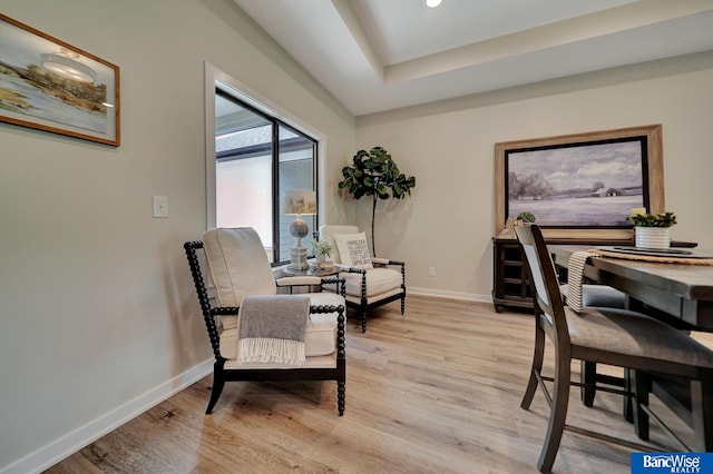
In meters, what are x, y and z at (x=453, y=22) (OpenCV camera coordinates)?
(0.93, -2.05, 2.58)

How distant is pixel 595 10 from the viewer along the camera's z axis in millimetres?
2422

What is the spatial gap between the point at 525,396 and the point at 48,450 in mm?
2291

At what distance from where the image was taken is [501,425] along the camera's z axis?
1.38 m

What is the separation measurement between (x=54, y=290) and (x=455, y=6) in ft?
11.1

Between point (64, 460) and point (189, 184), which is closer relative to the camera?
point (64, 460)

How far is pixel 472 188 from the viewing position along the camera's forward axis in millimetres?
3604

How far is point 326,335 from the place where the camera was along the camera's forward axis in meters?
1.44

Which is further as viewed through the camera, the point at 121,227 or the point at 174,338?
the point at 174,338

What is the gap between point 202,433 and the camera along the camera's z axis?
1.33 metres

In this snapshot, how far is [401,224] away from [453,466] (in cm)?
313

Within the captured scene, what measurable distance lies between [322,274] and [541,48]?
3.03 meters

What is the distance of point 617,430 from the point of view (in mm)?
1333

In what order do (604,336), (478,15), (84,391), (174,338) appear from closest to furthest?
(604,336) < (84,391) < (174,338) < (478,15)

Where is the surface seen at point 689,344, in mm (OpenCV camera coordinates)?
(1213, 392, 982)

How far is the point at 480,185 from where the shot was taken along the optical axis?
140 inches

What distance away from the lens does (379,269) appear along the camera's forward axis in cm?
304

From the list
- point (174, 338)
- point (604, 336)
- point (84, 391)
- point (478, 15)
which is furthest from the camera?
point (478, 15)

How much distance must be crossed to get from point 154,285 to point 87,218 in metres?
0.48

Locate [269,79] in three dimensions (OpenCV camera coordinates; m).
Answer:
(-0.80, -1.44, 2.46)

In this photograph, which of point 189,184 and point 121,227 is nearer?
point 121,227

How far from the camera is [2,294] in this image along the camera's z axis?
3.47 ft

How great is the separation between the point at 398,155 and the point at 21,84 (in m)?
3.58
